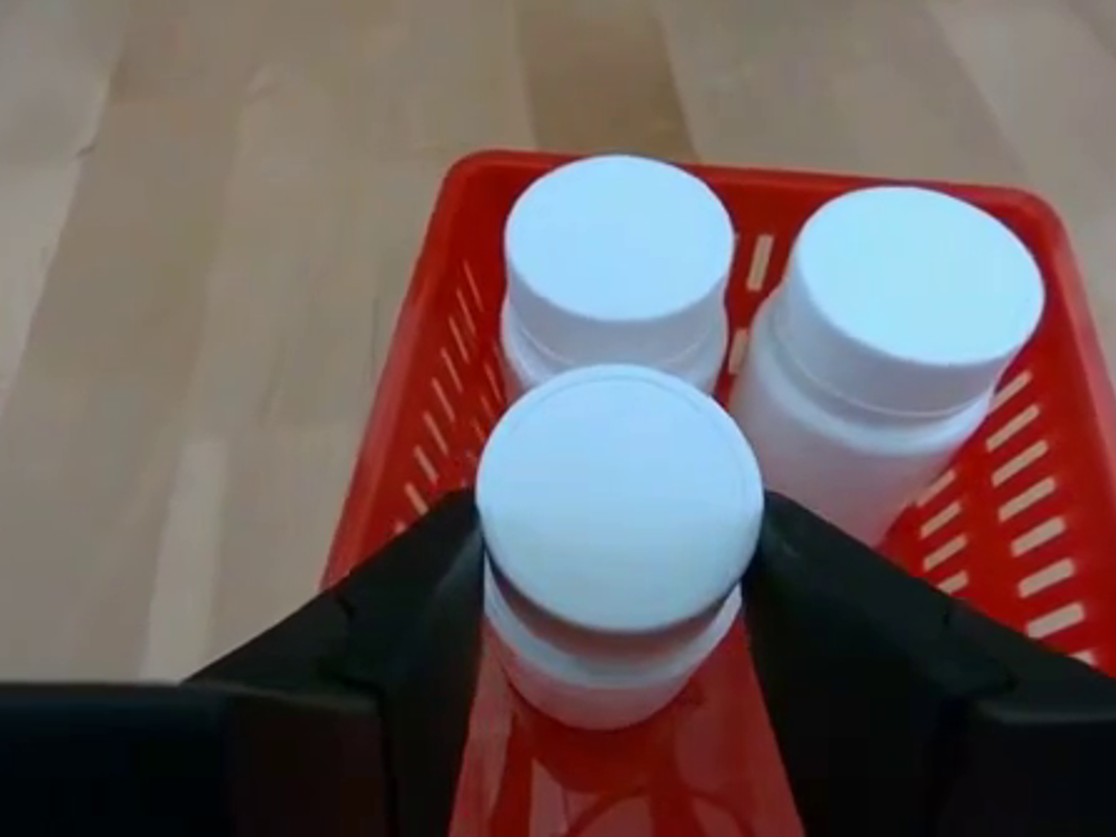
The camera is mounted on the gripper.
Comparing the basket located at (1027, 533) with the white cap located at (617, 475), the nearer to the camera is the white cap.
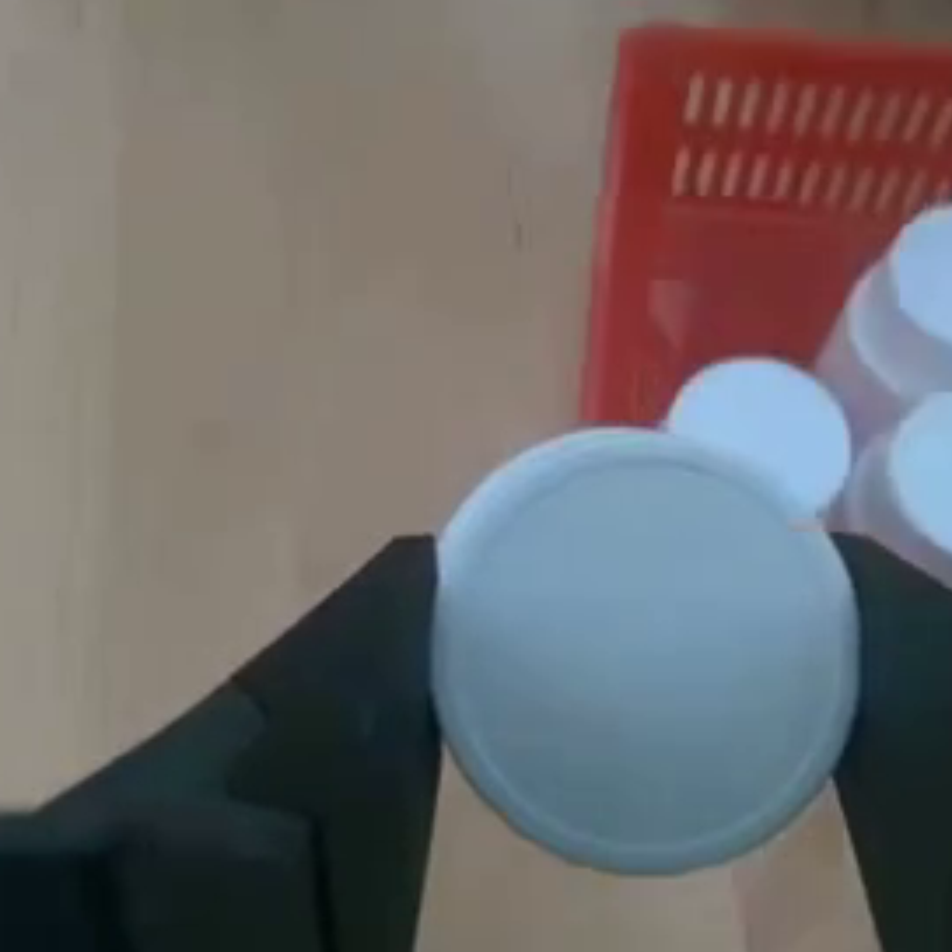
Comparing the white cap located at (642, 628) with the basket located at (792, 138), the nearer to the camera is the white cap.
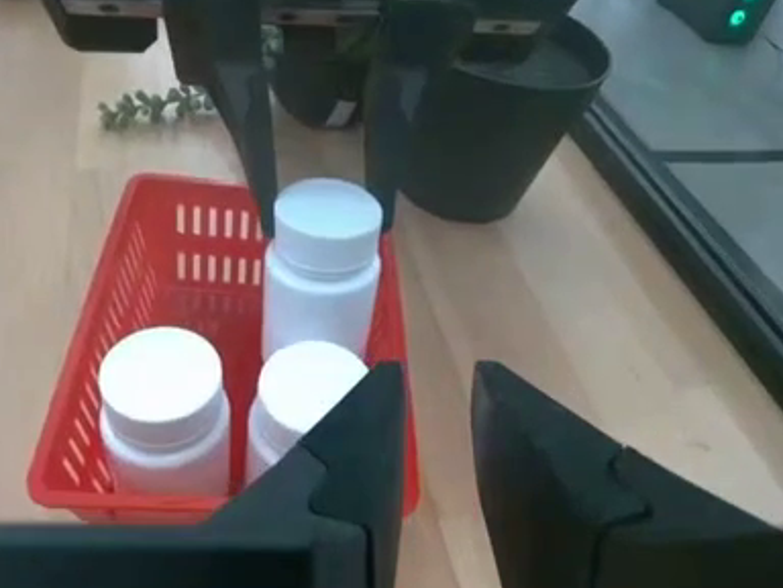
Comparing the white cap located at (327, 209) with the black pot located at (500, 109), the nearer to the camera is the white cap.
